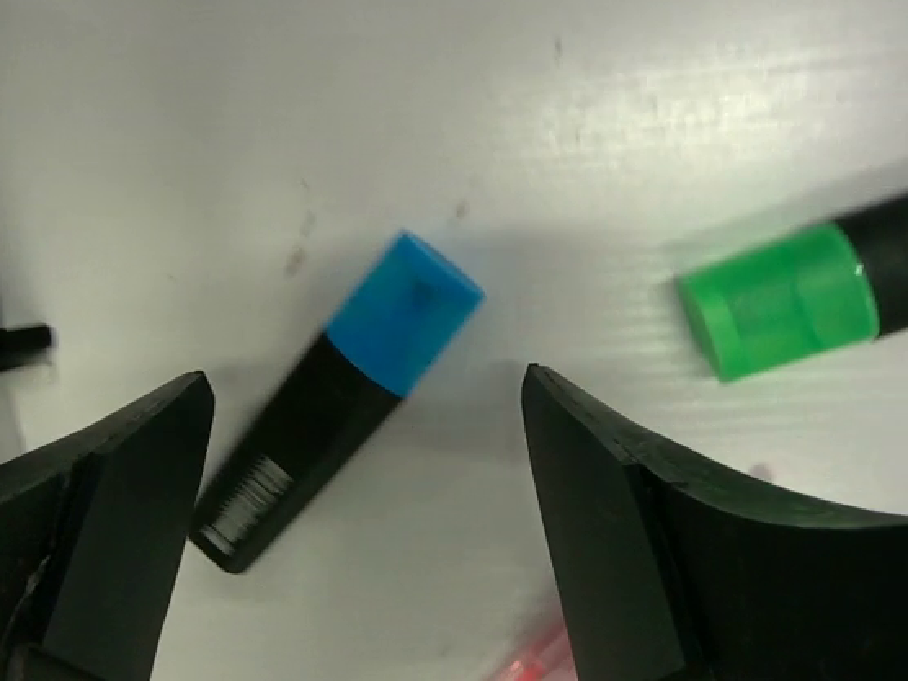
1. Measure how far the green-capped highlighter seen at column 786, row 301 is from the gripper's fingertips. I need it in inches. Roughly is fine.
4 inches
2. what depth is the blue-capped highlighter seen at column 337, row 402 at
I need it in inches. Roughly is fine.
6 inches
